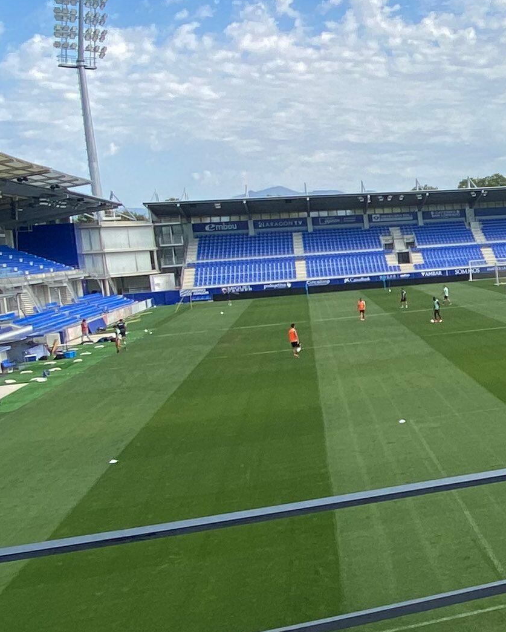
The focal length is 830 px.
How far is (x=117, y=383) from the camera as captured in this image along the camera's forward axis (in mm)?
26775

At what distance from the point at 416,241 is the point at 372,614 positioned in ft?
218

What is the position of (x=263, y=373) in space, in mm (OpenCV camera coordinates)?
(327, 1811, 26126)

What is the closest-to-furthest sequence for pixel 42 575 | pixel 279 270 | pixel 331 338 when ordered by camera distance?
1. pixel 42 575
2. pixel 331 338
3. pixel 279 270

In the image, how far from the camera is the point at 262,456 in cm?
1629

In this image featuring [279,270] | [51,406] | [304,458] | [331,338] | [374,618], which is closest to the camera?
[374,618]

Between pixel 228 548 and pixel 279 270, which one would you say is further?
pixel 279 270

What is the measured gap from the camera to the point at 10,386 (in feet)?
94.1

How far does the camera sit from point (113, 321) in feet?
164

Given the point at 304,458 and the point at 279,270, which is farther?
the point at 279,270

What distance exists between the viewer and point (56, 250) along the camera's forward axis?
60498 millimetres

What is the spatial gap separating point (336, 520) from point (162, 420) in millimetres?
8647

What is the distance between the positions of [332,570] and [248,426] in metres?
8.79

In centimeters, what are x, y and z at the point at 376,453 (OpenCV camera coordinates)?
(234, 262, 1587)

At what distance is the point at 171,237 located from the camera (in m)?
67.7

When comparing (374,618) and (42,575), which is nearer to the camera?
(374,618)

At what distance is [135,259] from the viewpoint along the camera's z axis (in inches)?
2499

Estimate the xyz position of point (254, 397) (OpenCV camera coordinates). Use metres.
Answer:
(0.04, 2.19, 22.43)

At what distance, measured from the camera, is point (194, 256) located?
219ft

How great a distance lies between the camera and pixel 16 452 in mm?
18411

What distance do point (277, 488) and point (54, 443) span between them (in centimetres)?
718

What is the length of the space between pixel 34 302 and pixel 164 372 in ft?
78.4

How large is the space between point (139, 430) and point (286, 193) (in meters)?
52.1
